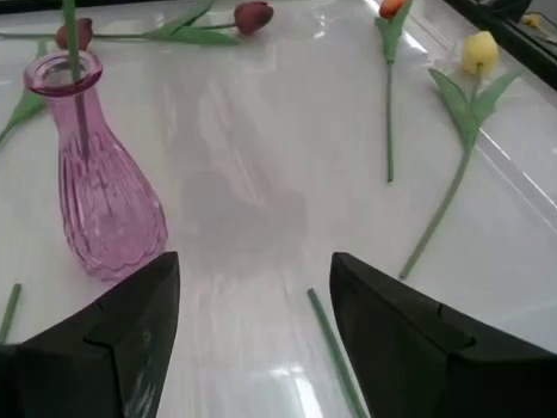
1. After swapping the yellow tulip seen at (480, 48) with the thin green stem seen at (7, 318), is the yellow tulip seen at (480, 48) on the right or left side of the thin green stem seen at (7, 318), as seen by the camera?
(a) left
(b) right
a
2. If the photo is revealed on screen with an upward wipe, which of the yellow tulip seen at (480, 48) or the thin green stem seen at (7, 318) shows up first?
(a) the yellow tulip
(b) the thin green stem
b
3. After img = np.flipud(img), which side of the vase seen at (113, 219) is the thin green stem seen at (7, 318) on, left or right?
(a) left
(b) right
a
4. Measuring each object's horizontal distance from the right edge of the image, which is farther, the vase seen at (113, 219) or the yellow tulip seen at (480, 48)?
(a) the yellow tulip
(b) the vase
b
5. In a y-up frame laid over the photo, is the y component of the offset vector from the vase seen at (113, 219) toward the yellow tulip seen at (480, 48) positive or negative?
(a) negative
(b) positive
b
